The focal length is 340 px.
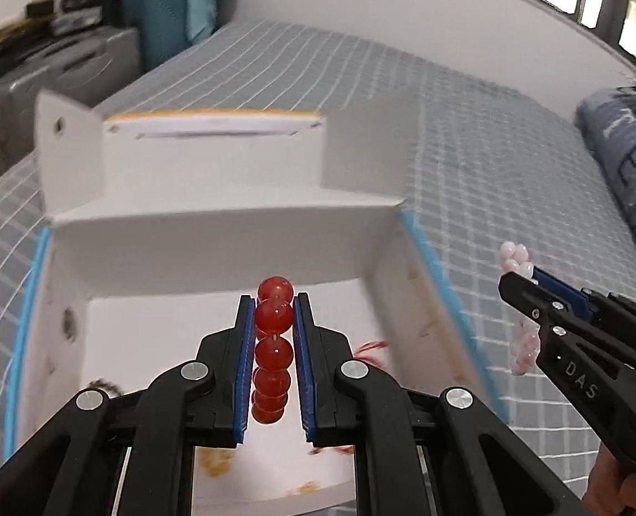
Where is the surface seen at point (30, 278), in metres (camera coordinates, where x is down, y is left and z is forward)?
(0.022, 0.213, 0.188)

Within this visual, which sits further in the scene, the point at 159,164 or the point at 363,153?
the point at 159,164

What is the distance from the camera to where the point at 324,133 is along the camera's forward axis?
1.693ft

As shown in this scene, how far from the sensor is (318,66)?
0.88m

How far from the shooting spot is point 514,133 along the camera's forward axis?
87.3 cm

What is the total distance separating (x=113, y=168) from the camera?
417 mm

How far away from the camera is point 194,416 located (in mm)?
65

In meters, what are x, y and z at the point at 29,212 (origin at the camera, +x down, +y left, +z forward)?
(-0.055, 0.405, 0.350)

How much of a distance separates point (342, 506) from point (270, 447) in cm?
8.8

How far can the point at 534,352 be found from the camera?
16.5cm

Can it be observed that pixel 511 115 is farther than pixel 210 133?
Yes

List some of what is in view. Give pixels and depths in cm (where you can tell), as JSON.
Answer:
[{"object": "open white cardboard box", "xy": [220, 223], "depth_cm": 28.3}, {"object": "red glass-bead bracelet", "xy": [273, 353]}]

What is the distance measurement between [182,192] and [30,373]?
34.8 cm

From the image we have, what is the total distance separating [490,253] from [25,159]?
821 millimetres

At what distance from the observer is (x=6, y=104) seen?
1.355 feet

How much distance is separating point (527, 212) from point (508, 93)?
657 millimetres

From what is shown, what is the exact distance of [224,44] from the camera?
876 millimetres

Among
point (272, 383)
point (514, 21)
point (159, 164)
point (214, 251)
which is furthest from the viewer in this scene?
point (514, 21)
